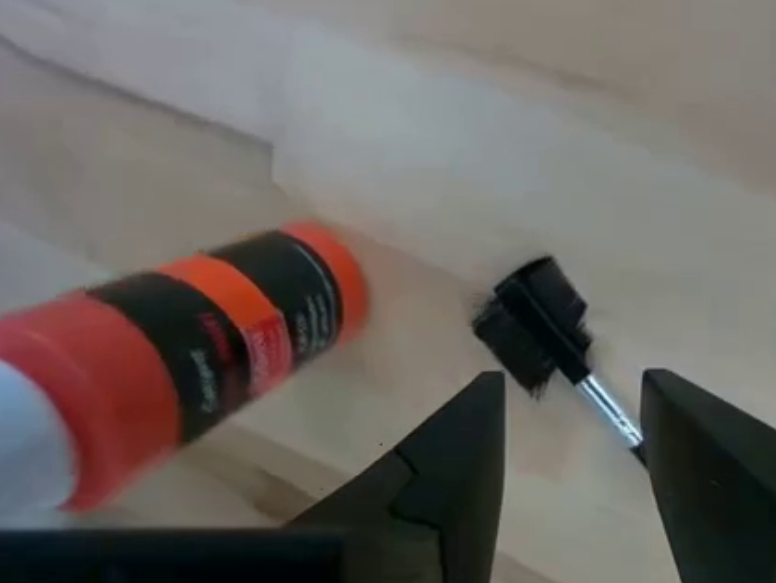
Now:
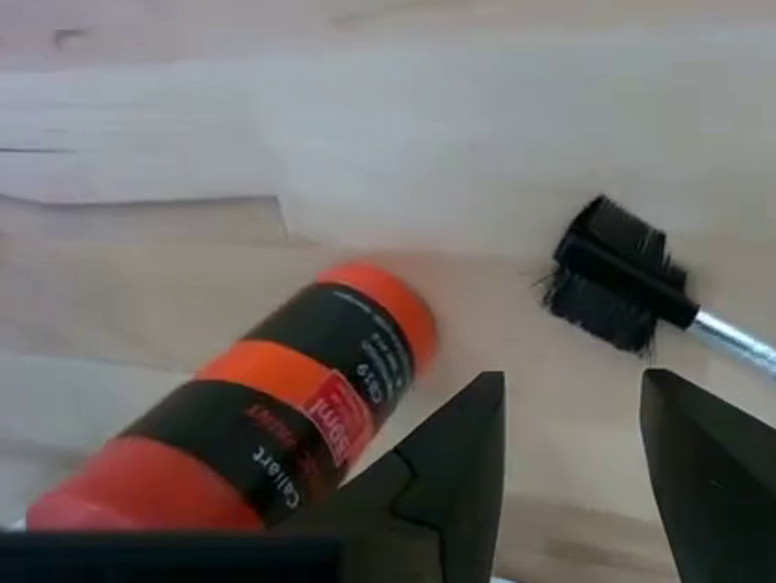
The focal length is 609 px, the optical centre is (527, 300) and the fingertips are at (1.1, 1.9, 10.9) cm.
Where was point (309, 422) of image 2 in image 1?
[245, 345]
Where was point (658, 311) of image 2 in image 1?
[558, 362]
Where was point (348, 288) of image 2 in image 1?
[307, 247]
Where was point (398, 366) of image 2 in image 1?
[327, 329]
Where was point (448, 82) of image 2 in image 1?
[461, 120]
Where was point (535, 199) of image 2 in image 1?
[491, 238]
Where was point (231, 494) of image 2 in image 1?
[166, 377]
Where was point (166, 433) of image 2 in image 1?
[121, 303]
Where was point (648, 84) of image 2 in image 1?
[614, 189]
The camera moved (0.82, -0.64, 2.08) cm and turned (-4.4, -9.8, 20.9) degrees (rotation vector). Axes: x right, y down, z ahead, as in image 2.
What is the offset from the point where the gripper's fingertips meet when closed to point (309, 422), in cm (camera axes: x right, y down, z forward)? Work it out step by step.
In image 1: (245, 345)
Lens distortion: small
With the camera's turn undone = (245, 345) rotated by (4.4, 9.8, -20.9) degrees = (386, 371)
Parallax in x = 386 - 309 = 77 px
Pixels from centre = 386 - 527 = -141 px
Depth = (focal length * move right - pixels from centre * move ahead) / parallax = (609 * 0.82 - (-141) * 2.08) / 77 = (499.38 - (-293.28)) / 77 = 792.66 / 77 = 10.3 cm
Right of the camera = (x - centre x) * depth / focal length = (309 - 527) * 10.3 / 609 = -3.7 cm
Down from the camera = (y - centre y) * depth / focal length = (422 - 300) * 10.3 / 609 = 2.1 cm
Offset = (right, down, depth) - fingertips = (-3.7, 2.1, 10.3) - (1.1, 1.9, 10.9) = (-4.8, 0.2, -0.6) cm
Between the fingers? maybe
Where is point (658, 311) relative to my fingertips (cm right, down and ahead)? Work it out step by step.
In image 1: (558, 362)
Lens distortion: small
With the camera's turn undone = (558, 362) rotated by (4.4, 9.8, -20.9) degrees = (674, 282)
Parallax in y = 282 - 311 = -29 px
Pixels from centre = 282 - 300 = -18 px
Depth = (focal length * move down - pixels from centre * move ahead) / parallax = (609 * (-0.64) - (-18) * 2.08) / (-29) = (-389.76 - (-37.44)) / (-29) = -352.32 / (-29) = 12.1 cm
Right of the camera = (x - centre x) * depth / focal length = (658 - 527) * 12.1 / 609 = 2.6 cm
Down from the camera = (y - centre y) * depth / focal length = (311 - 300) * 12.1 / 609 = 0.2 cm
Offset = (right, down, depth) - fingertips = (2.6, 0.2, 12.1) - (1.1, 1.9, 10.9) = (1.5, -1.7, 1.2) cm
Between the fingers? no
